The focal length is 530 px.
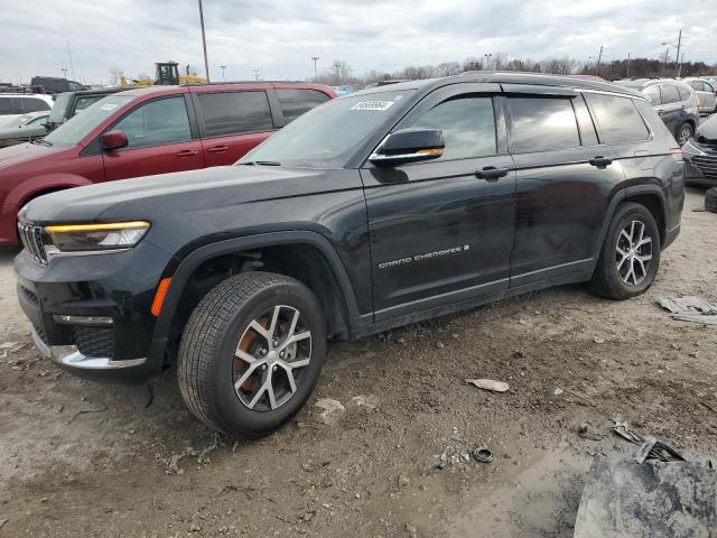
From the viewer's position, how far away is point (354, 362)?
137 inches

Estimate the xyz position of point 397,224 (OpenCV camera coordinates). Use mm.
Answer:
(216, -247, 2975)

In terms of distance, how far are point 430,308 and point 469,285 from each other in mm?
332

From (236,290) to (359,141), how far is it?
1166 mm

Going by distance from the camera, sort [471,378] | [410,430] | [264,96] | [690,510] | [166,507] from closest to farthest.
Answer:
[690,510]
[166,507]
[410,430]
[471,378]
[264,96]

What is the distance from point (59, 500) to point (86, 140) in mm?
4530

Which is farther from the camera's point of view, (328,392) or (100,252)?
(328,392)

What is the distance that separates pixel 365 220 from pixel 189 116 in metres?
4.19

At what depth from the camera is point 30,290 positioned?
2514mm

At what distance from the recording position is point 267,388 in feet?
8.55

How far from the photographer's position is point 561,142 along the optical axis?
3.84m

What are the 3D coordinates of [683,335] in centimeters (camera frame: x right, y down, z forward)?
(227, 47, 372)

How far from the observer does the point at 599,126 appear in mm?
4109

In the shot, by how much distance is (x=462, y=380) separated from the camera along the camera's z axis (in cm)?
321

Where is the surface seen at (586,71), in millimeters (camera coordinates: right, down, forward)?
(28382, -24617, 66312)

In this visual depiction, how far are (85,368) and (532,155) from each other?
9.70 feet

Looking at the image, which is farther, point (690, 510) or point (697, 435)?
point (697, 435)

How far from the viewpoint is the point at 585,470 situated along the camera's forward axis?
2.41 meters

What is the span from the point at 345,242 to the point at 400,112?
900mm

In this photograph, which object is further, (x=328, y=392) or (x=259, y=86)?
(x=259, y=86)

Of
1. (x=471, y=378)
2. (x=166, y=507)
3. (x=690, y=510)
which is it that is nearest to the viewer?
(x=690, y=510)

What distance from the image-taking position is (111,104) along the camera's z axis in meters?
6.15

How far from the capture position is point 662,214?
14.7 ft
